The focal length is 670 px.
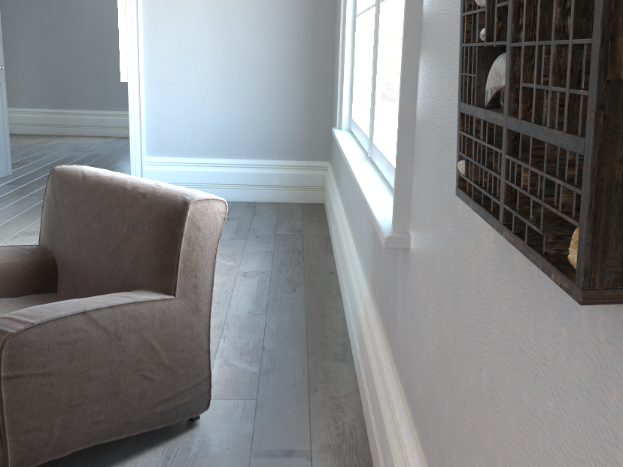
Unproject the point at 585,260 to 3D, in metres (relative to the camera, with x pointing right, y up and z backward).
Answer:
(0.23, -0.02, -0.56)

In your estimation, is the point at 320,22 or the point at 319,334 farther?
the point at 320,22

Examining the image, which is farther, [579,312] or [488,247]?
[488,247]

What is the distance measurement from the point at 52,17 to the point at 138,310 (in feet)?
27.4

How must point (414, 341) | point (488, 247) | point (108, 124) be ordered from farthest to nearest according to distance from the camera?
1. point (108, 124)
2. point (414, 341)
3. point (488, 247)

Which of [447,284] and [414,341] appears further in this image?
[414,341]

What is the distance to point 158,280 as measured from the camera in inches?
81.6

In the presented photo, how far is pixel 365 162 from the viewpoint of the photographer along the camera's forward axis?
9.54ft

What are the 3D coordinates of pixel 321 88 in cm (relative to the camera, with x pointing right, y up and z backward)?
(8, 119, -545)

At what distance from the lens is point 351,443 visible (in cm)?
220

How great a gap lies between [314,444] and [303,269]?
70.7 inches

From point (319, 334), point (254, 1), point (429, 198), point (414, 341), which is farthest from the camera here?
point (254, 1)

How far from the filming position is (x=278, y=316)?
10.6 ft

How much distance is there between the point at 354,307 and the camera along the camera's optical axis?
276cm

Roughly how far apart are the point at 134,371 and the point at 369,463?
0.77 meters

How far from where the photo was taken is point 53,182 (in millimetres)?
2450

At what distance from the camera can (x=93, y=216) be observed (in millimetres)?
2263

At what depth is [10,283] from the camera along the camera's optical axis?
7.56ft

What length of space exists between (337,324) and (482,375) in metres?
2.10

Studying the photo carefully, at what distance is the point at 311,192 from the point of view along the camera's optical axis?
563cm

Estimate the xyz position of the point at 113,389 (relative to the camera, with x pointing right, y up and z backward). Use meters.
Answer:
(-0.56, -0.44, -1.93)

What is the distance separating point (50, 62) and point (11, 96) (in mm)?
743

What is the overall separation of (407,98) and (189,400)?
1.19 metres
